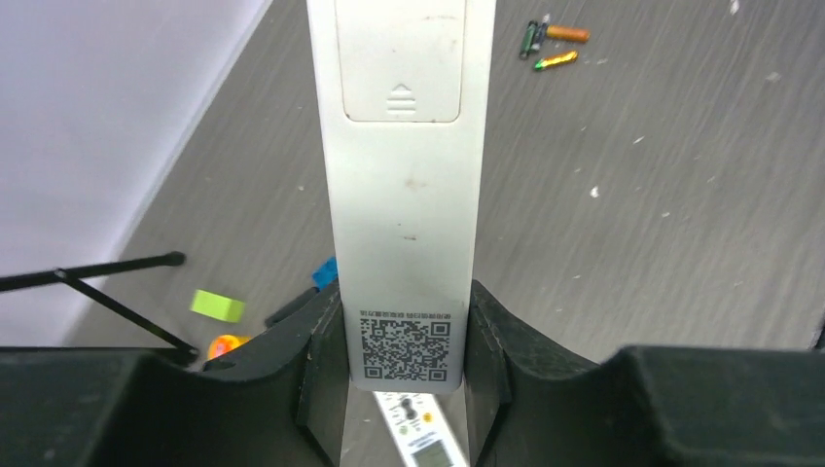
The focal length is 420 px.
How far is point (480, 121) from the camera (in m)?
0.09
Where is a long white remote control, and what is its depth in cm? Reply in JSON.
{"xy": [399, 49], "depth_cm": 8.6}
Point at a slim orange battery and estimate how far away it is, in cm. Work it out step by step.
Position in the image: (562, 33)
Edge pixels: (547, 31), (588, 36)
Size in the image = sqrt((588 - 547)^2 + (36 - 31)^2) = 41 px
Real size: about 4.3 cm
Depth = focal length * real size / size in the image = 420 * 4.3 / 41 = 44.0 cm
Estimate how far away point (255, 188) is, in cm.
52.4
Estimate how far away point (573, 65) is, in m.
0.44
